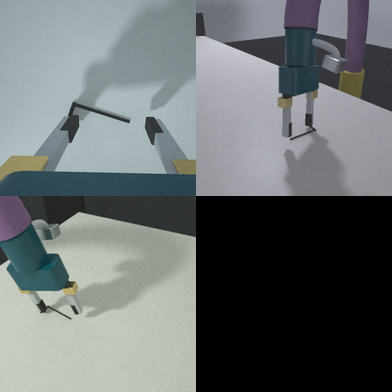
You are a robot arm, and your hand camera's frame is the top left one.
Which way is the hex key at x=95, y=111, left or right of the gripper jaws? left
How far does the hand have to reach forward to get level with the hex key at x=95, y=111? 0.009 m
